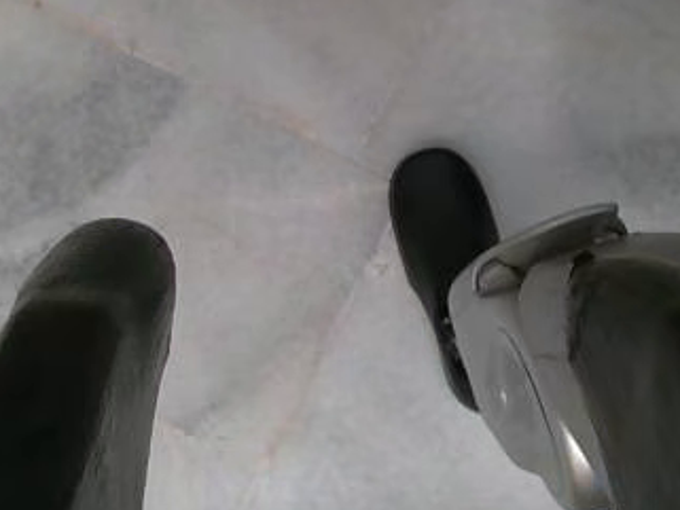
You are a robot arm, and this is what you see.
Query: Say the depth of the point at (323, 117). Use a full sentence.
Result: In this image, the depth of the point at (323, 117) is roughly 63.6cm.
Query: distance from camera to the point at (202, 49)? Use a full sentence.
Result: The distance between the lens and the point at (202, 49) is 63.0cm.
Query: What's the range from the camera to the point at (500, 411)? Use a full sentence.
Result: From the viewpoint of this photo, the point at (500, 411) is 35.1cm away.
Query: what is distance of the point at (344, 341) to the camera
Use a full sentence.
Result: From the lens, the point at (344, 341) is about 66.4cm away.
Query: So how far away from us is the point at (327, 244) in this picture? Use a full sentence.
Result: The distance between the lens and the point at (327, 244) is 65.2cm.
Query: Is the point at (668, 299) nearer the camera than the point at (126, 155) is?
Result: yes
